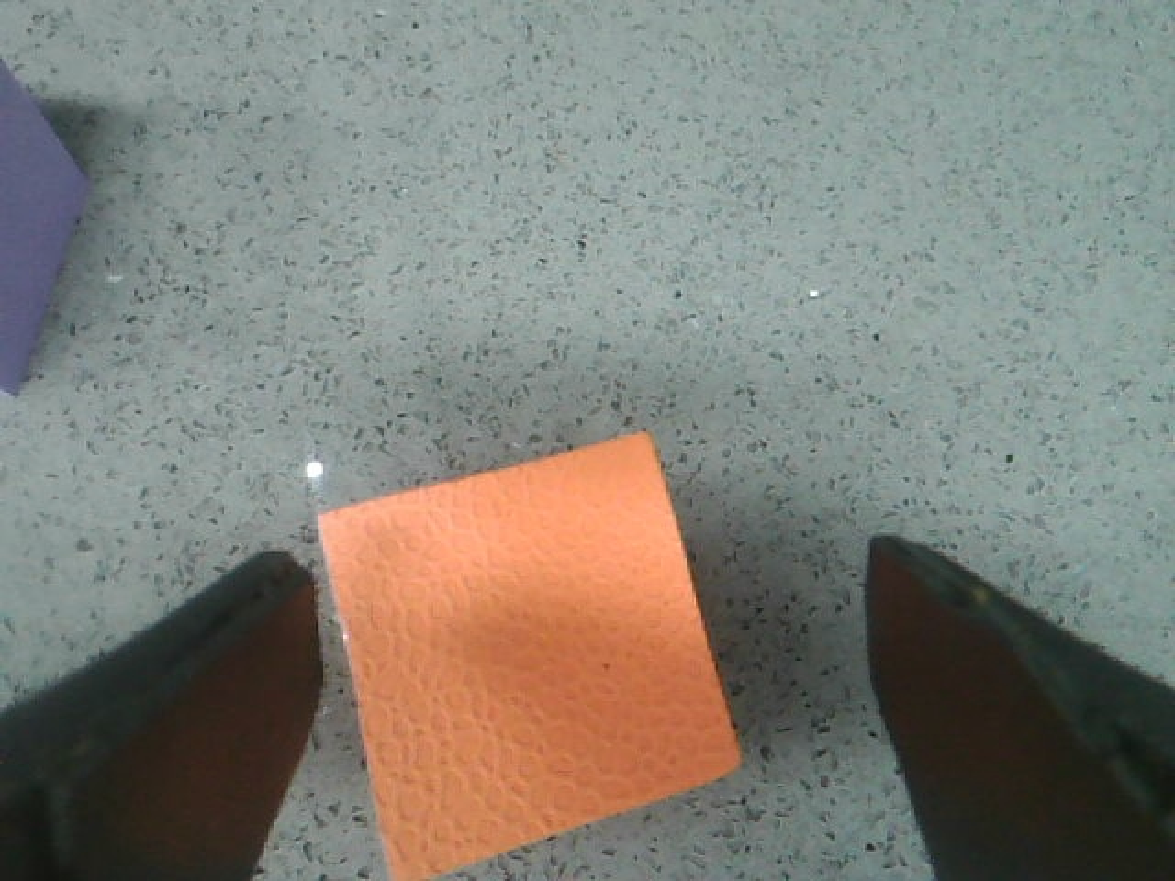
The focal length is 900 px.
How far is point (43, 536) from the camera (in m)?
0.202
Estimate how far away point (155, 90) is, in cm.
24.2
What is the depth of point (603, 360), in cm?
23.1
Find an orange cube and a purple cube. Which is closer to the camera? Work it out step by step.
Orange cube: at (540, 692), depth ≈ 14.5 cm
Purple cube: at (43, 184), depth ≈ 20.9 cm
Depths: 14.5 < 20.9
Answer: orange cube
